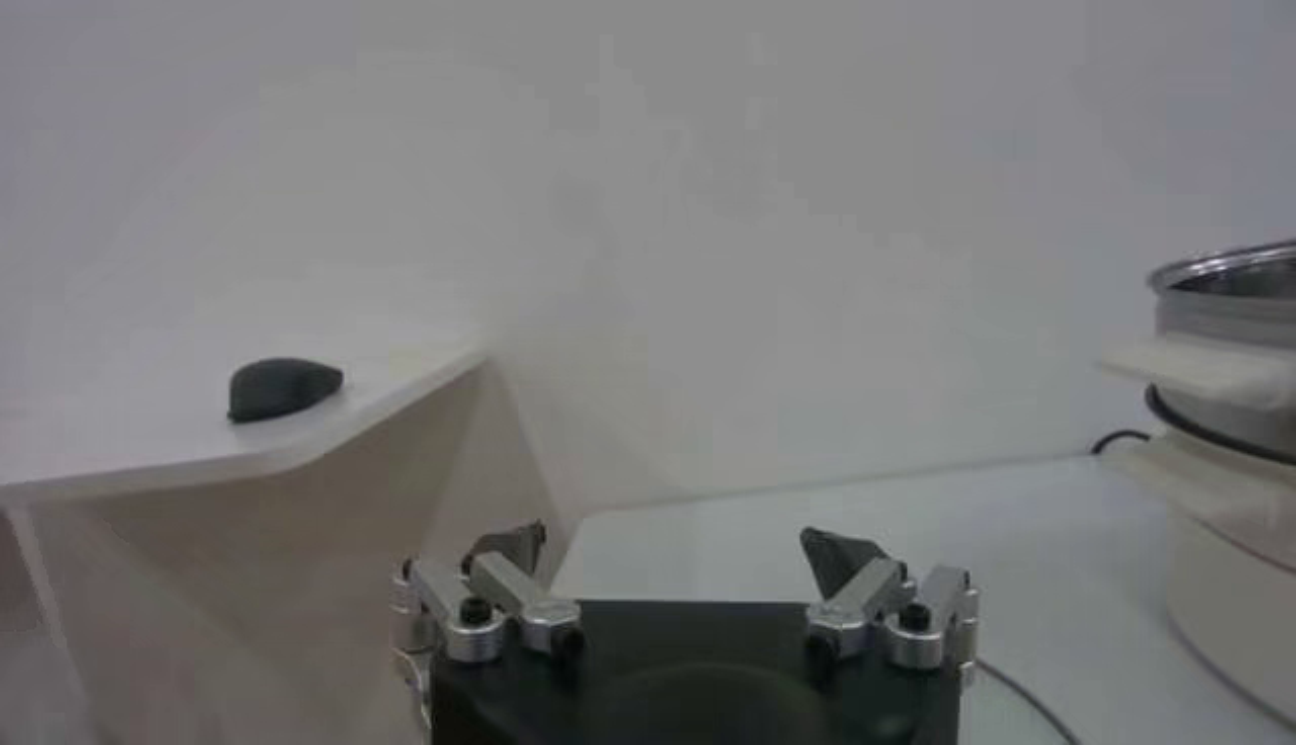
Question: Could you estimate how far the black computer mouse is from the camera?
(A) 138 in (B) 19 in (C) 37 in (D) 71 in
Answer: (B)

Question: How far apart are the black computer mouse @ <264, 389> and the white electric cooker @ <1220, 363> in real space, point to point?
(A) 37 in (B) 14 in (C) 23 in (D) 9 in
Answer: (C)

